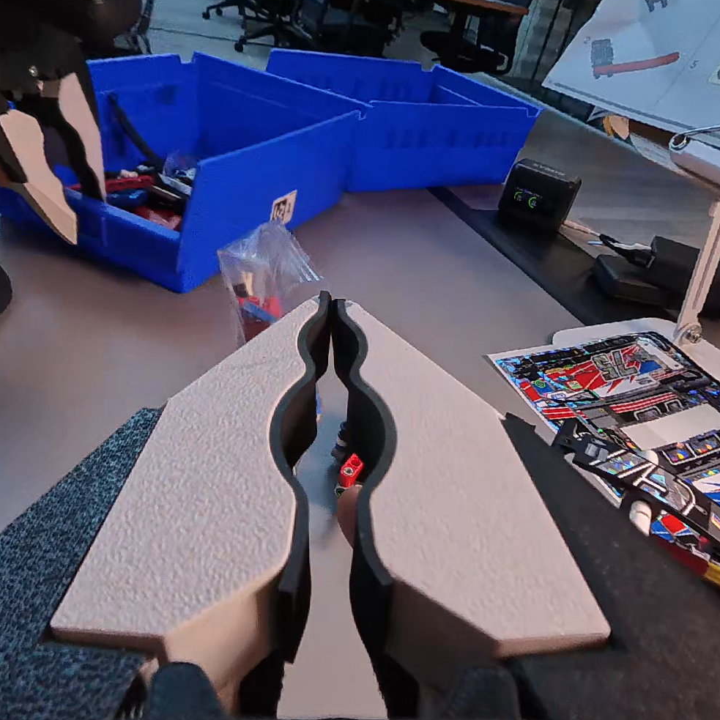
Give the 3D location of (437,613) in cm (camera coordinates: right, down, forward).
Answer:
(0.9, 2.9, 6.7)

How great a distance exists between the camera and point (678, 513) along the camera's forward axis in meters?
0.250

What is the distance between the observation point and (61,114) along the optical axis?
368 mm

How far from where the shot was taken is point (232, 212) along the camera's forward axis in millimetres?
430

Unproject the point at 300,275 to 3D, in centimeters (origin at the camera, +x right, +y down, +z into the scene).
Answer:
(-1.8, -2.5, 17.0)

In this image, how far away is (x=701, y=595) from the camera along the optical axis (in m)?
0.070

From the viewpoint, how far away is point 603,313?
546 mm

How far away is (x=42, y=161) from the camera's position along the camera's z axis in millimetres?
363

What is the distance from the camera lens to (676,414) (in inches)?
16.58

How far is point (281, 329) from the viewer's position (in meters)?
0.117

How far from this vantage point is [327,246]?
1.780 ft

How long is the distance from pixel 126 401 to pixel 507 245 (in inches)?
17.62

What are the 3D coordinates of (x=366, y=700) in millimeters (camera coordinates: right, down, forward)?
(2, 131, 227)
